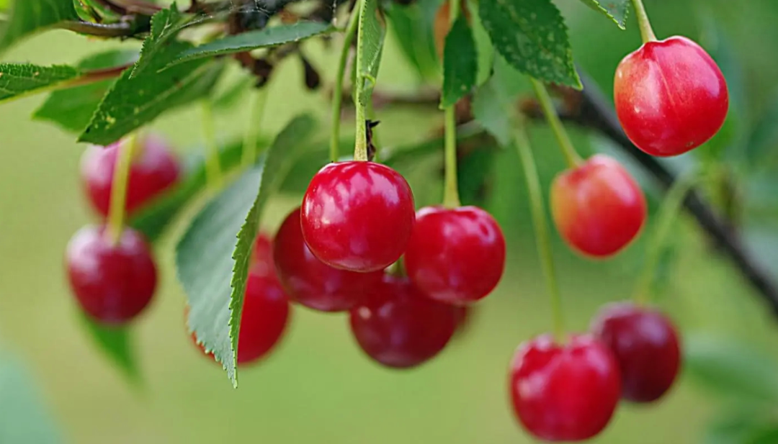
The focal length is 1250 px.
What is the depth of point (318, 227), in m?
0.19
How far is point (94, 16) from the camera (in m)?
0.21
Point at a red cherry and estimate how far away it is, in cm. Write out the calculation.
Location: (670, 96)
Edges: (662, 41), (678, 153)
Size in pixels = √((678 − 662)² + (153 − 41)²) = 113 px
Actual size ≈ 1.7 cm
Distance = focal length × actual size / size in pixels = 1250 × 1.7 / 113 = 18.8 cm
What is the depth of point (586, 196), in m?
0.24
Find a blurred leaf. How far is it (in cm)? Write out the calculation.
Location: (222, 251)
Edges: (197, 337), (294, 118)
Size in pixels = √((294 − 197)² + (337 − 118)²) = 240 px
Actual size ≈ 4.4 cm
Distance = focal length × actual size / size in pixels = 1250 × 4.4 / 240 = 22.9 cm
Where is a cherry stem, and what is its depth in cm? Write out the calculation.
Location: (541, 229)
Edges: (521, 124), (562, 341)
Size in pixels = √((562 − 521)² + (341 − 124)²) = 221 px
Actual size ≈ 4.8 cm
Distance = focal length × actual size / size in pixels = 1250 × 4.8 / 221 = 27.1 cm
